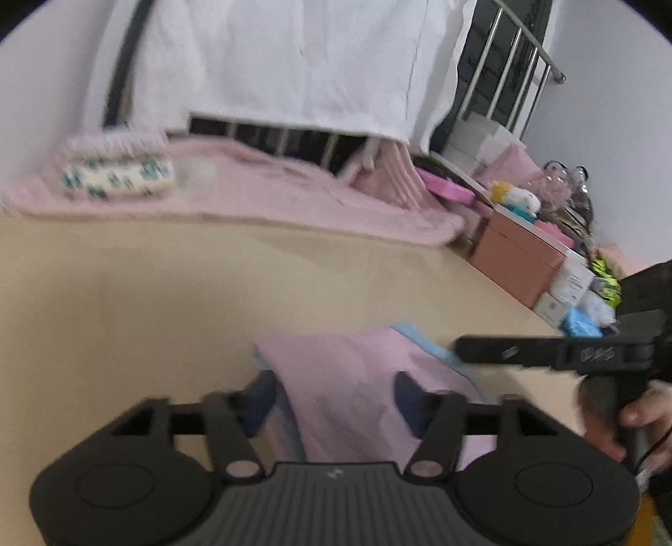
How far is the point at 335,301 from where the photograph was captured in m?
0.321

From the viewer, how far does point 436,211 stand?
28.41 inches

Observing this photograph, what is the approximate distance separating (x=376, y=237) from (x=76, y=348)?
489mm

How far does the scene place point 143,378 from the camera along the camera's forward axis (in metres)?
0.166

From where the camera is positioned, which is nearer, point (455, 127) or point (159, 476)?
point (159, 476)

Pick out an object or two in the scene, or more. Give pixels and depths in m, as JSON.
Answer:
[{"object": "pink box", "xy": [517, 261], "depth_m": 0.550}, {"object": "beige table", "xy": [168, 294], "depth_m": 0.241}, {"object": "patterned pillow", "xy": [118, 177], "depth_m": 0.315}, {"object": "hanging white sheet", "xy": [294, 63], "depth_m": 0.529}]

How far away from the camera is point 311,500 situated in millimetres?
48

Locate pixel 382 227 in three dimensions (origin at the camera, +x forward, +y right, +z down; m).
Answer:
(0.602, 0.094, -0.152)

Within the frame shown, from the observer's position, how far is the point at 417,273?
473mm

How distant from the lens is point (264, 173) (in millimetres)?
600

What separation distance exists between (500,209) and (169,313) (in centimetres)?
64.5

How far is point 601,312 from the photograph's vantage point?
0.526m

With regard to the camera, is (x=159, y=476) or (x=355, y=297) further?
(x=355, y=297)

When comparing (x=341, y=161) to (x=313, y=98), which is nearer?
(x=313, y=98)

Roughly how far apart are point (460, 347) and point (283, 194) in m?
0.422

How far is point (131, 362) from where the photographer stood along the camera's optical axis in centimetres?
17.1

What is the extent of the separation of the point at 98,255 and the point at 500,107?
127.7 centimetres

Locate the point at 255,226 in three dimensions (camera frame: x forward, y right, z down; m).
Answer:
(0.424, -0.114, -0.110)
